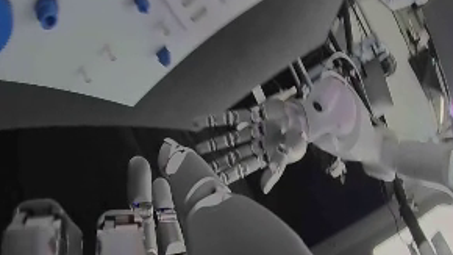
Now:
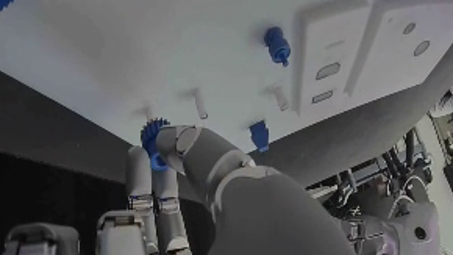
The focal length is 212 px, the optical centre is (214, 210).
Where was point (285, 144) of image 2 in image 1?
[197, 56]
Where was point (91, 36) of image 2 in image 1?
[41, 44]
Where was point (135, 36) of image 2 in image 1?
[62, 34]
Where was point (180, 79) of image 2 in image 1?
[93, 43]
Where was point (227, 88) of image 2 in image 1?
[124, 36]
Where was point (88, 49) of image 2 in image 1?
[40, 50]
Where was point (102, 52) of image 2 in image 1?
[48, 48]
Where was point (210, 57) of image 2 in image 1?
[105, 25]
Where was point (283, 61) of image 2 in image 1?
[145, 11]
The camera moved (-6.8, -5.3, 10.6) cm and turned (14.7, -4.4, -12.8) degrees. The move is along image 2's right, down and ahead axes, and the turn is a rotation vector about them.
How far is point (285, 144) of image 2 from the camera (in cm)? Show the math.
Match in image 1: (197, 56)
Lens distortion: too large to triangulate
Depth ≈ 30.7 cm
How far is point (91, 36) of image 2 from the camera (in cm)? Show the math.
Match in image 1: (41, 44)
Lens distortion: too large to triangulate
Depth ≈ 8.3 cm
